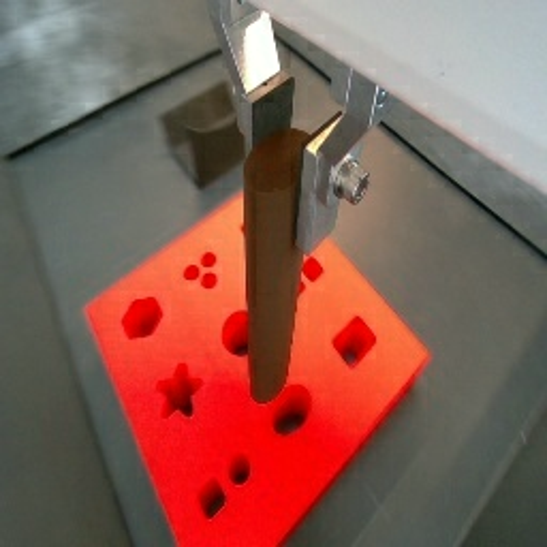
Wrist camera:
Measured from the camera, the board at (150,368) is twenty-nine centimetres away.
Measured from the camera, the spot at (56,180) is forty-eight centimetres away.
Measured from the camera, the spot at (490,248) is forty-one centimetres away.
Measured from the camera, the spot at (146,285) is thirty-three centimetres away.
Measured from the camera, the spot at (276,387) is twenty-three centimetres away.
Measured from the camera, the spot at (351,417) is twenty-seven centimetres away.
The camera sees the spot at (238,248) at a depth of thirty-five centimetres.
